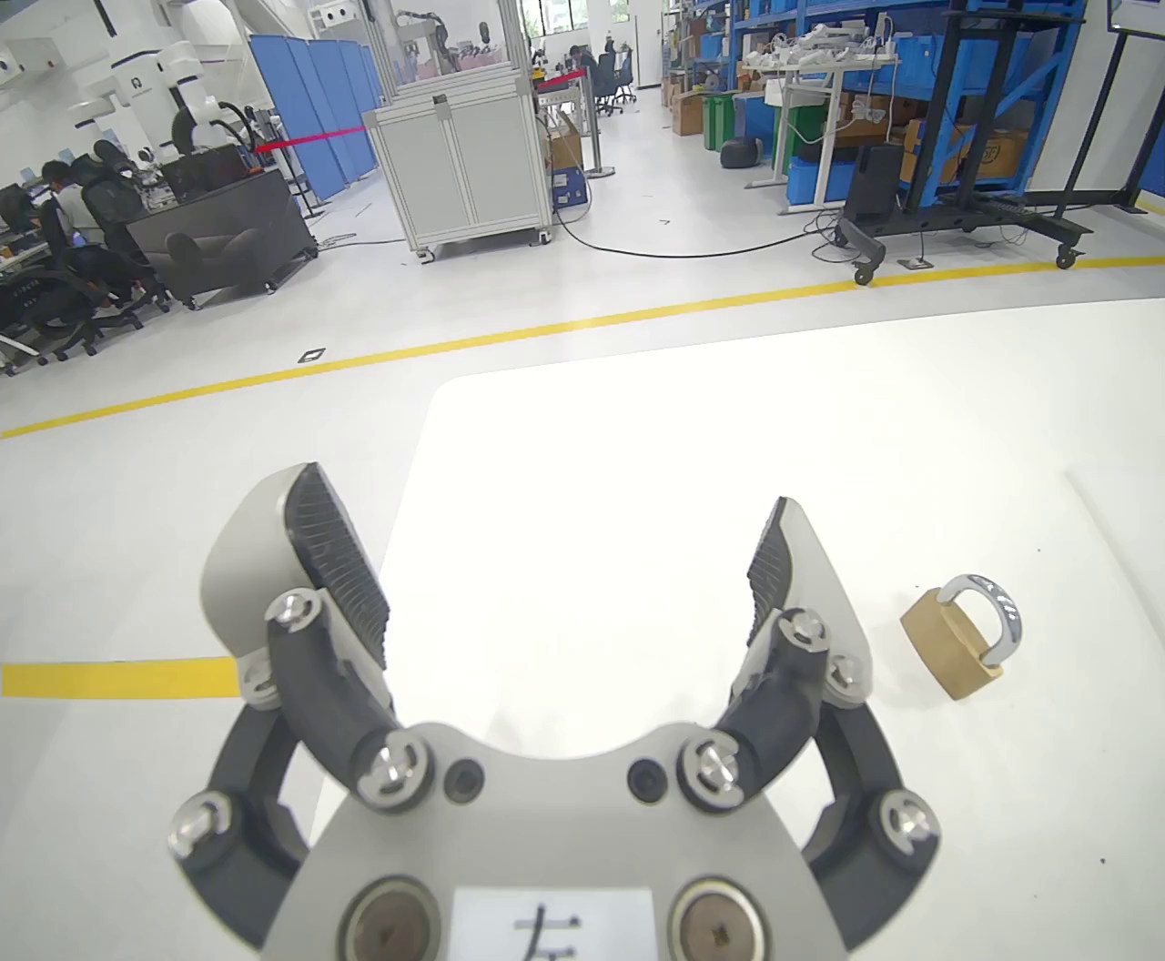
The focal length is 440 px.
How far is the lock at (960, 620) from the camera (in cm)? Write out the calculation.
True span ~ 4.4 cm
Edges: (939, 588), (998, 676)
Apparent span = sqrt((998 - 939)**2 + (676 - 588)**2) = 106 px
Distance = focal length * true span / apparent span = 440 * 4.4 / 106 = 18.3 cm
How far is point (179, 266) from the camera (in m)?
2.597
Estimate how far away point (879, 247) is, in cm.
165.2
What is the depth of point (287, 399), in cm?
181.6
